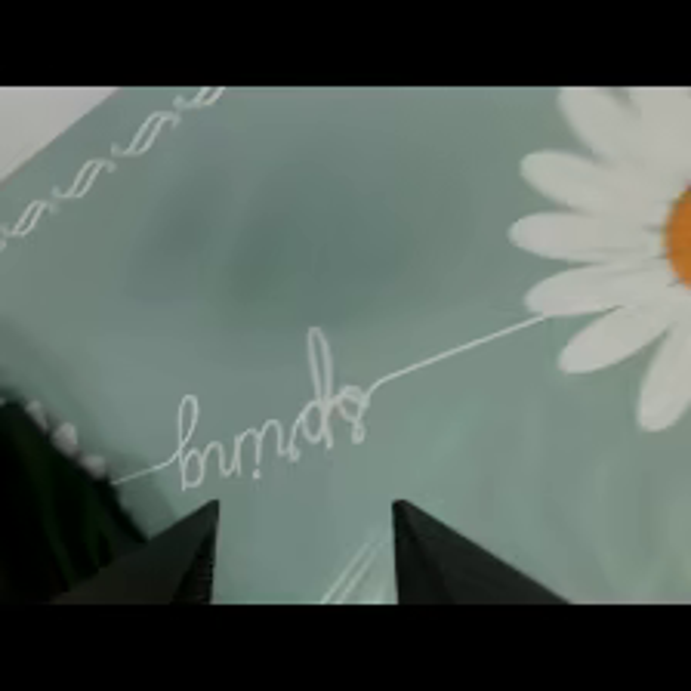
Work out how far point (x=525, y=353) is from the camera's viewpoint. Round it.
roughly 23 cm
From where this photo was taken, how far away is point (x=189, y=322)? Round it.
roughly 28 cm
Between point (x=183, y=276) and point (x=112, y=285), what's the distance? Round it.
roughly 4 cm
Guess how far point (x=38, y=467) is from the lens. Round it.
roughly 30 cm
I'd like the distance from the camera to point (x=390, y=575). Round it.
roughly 27 cm
